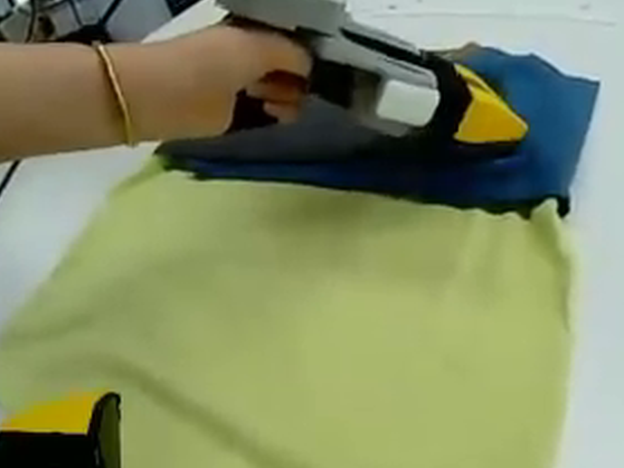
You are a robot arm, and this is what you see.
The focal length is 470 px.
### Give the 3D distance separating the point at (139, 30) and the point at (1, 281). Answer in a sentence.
It's about 218.7 cm.

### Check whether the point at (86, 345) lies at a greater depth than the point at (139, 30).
no

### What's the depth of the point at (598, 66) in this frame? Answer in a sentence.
I'd say 32.2 cm.

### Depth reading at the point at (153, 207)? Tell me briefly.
35.8 cm, roughly.

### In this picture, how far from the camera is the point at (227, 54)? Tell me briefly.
Roughly 21.2 cm.

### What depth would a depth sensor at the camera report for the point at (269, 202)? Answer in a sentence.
The point at (269, 202) sits about 31.9 cm away.

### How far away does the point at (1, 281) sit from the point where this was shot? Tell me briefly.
Estimated at 36.3 cm.

